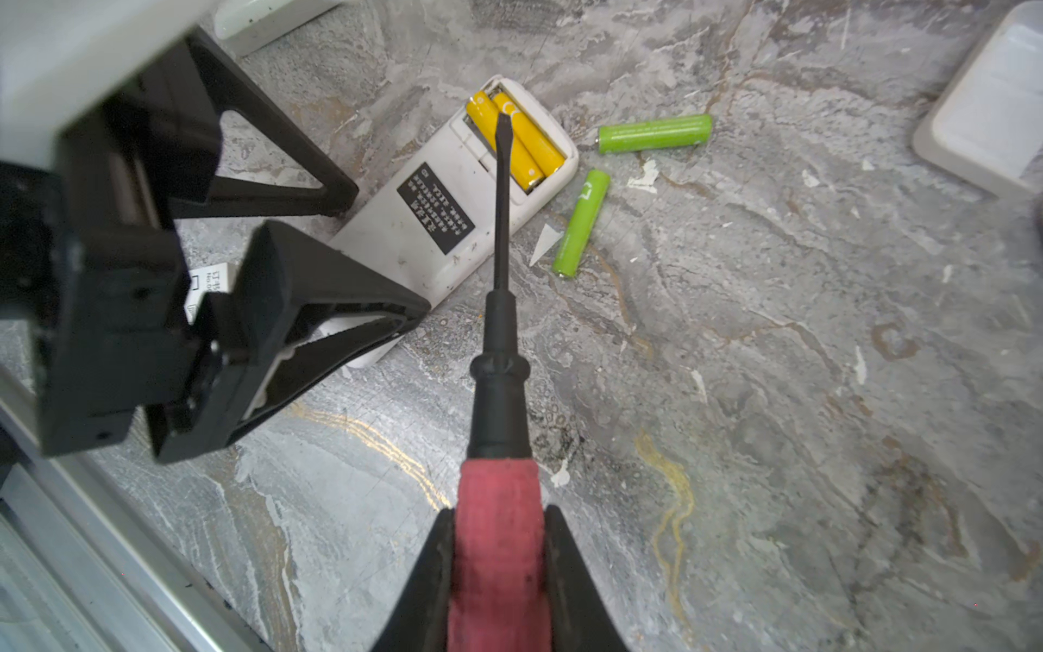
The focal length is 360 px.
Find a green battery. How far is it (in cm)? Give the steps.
Position in the image: (588, 205)
Opposite edges: (561, 275), (601, 171)
Span in pixels = √((601 − 561)² + (275 − 171)²) = 111 px
Actual span ≈ 4.5 cm
Depth = focal length × actual span ÷ span in pixels = 360 × 4.5 ÷ 111 = 14.6 cm
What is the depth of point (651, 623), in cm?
14.1
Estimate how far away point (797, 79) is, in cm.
14.6
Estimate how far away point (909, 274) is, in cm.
13.3
